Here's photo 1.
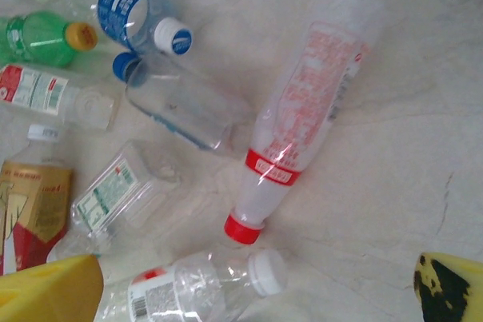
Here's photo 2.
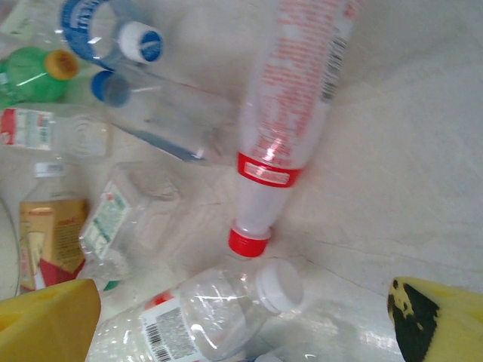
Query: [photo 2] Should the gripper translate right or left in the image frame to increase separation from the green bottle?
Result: right
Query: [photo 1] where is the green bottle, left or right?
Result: left
